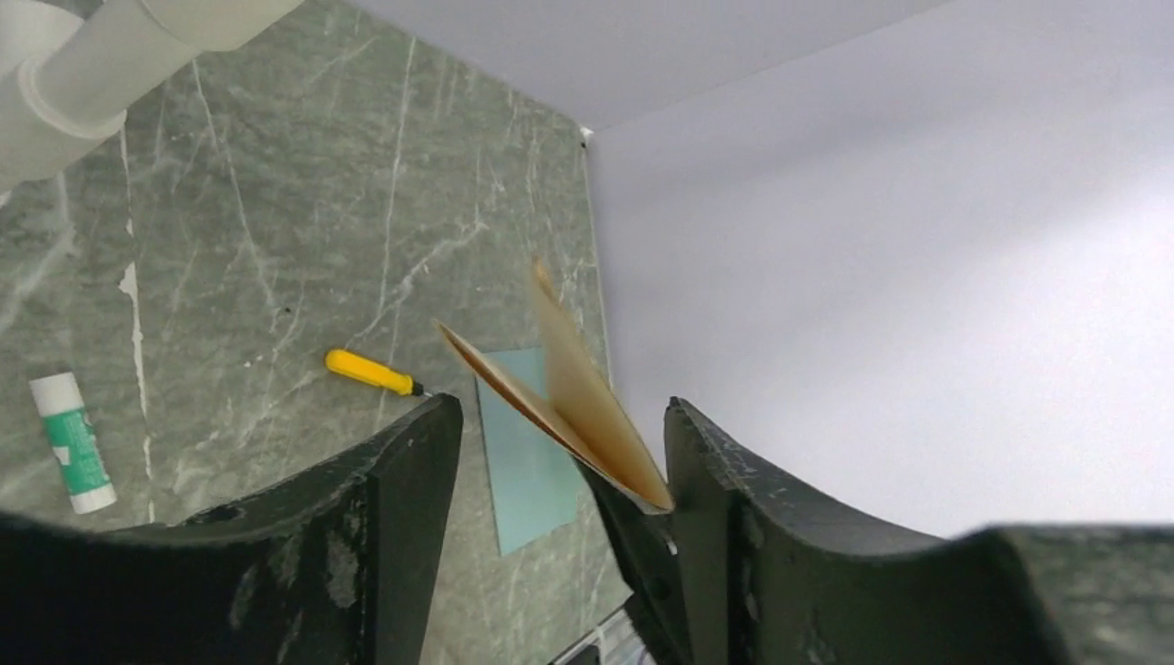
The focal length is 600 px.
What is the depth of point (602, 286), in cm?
95.9
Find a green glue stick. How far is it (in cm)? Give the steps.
Pixel: (54, 388)
Endpoints: (50, 377), (97, 509)
Size in the image = √((97 − 50)² + (509 − 377)²) = 140 px
Physical size ≈ 8.0 cm
Distance from the camera = focal length × physical size ÷ size in the image = 600 × 8.0 ÷ 140 = 34.3 cm
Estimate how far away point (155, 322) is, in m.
0.396
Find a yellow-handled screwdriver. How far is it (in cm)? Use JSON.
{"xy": [348, 363], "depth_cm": 50.1}
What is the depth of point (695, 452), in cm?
10.7
